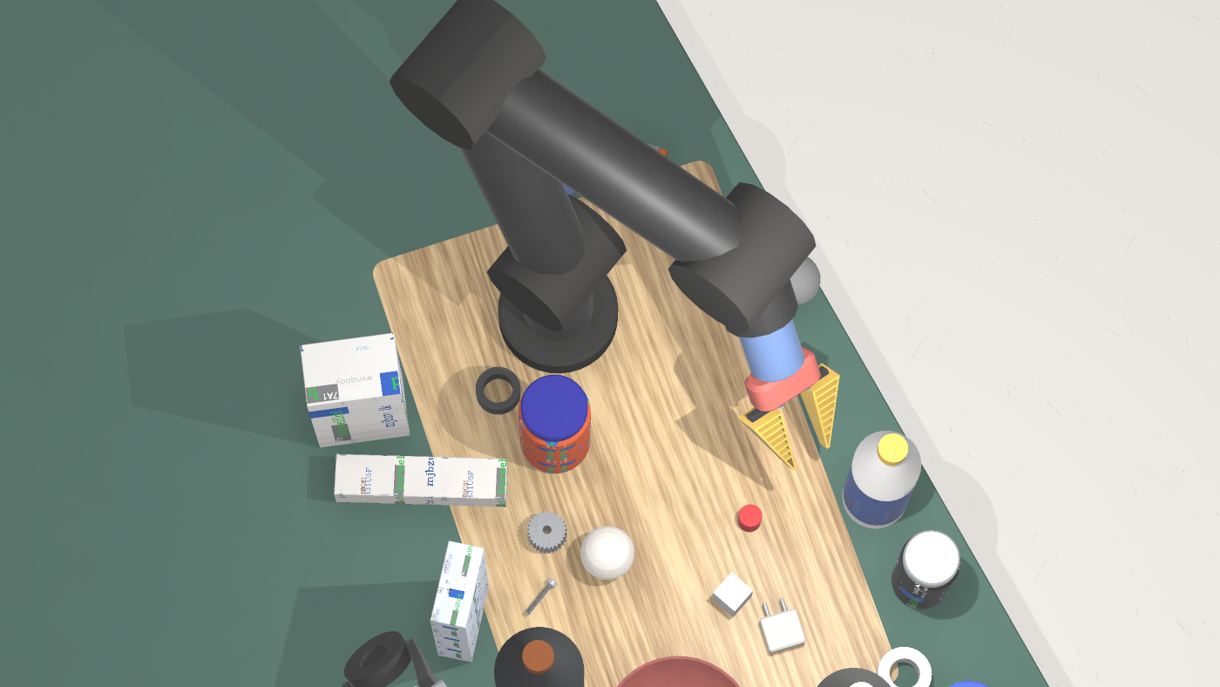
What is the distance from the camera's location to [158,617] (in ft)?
10.563

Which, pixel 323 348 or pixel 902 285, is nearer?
pixel 323 348

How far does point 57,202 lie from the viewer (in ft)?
11.005

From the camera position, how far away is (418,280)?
10.930 feet

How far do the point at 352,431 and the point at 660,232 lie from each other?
0.511 m

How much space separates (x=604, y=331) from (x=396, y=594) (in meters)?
0.358

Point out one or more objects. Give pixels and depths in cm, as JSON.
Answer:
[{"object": "bottle", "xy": [881, 479], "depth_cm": 310.4}, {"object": "box", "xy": [459, 601], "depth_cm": 304.6}]

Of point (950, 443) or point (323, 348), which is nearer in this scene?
point (323, 348)

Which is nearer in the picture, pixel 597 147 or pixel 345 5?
pixel 597 147

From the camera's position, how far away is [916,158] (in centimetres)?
411.4

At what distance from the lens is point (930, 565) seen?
123.19 inches

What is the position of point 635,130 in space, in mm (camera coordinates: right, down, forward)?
(29, -236, 3385)

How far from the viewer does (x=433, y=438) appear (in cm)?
327.9

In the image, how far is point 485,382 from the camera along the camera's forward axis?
3.286 metres

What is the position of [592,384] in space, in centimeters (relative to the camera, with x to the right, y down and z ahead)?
(-1.9, 4.5, 329.8)

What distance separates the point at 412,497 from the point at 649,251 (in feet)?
1.255

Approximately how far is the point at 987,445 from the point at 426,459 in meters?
1.027

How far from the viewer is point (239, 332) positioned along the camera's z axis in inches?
130.41
